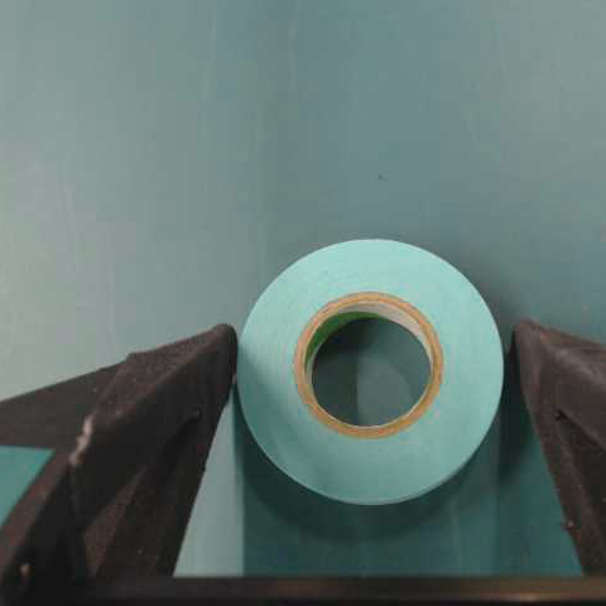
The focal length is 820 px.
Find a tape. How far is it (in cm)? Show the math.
Pixel: (393, 461)
Endpoints: (255, 305), (484, 436)
Apparent size = √((484 - 255)² + (436 - 305)²) = 264 px
Actual size ≈ 5.2 cm
Depth = focal length × actual size / apparent size = 820 × 5.2 / 264 = 16.2 cm
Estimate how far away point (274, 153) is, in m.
0.19
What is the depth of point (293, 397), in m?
0.16
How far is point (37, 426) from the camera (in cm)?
9.6
